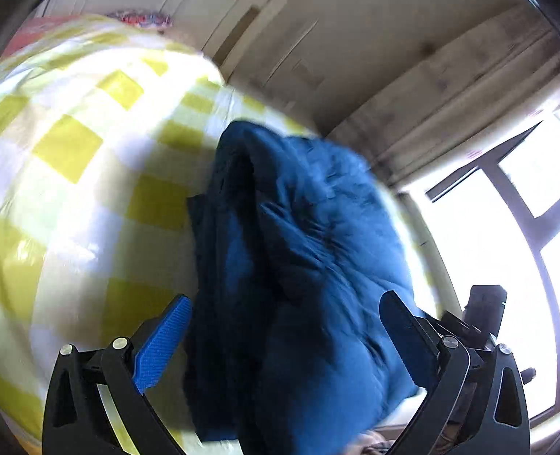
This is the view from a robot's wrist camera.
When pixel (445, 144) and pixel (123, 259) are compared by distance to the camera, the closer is pixel (123, 259).
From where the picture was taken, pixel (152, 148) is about 8.5 in away.
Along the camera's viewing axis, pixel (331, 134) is 44.7 in out.
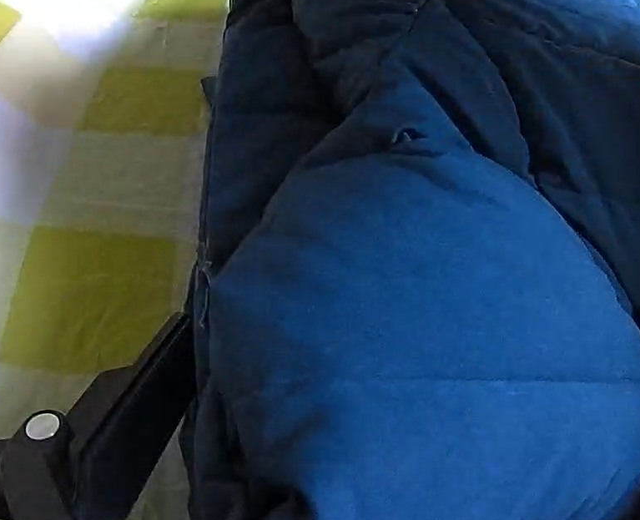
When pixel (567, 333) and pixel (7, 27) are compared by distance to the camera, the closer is pixel (567, 333).
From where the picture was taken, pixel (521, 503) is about 2.5 in away.
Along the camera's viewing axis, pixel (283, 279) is 2.9 in out.
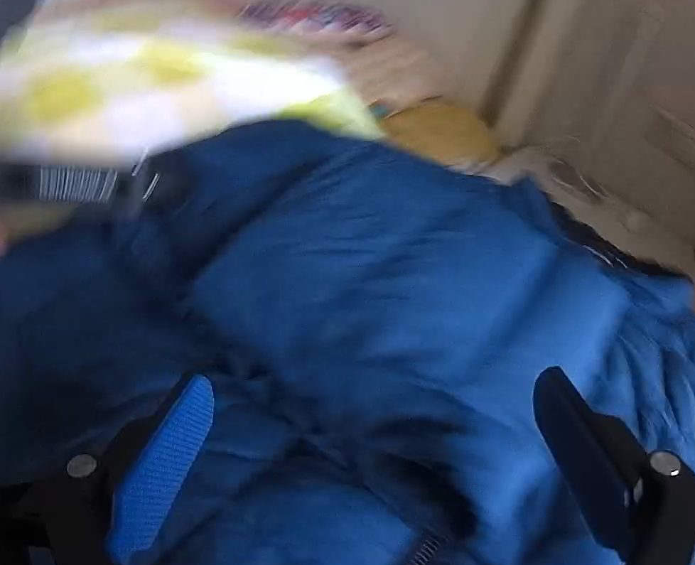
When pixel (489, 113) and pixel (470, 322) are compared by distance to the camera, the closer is pixel (470, 322).
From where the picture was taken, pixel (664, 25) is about 26.3 in away.
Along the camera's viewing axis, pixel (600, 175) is 36.5 in out.
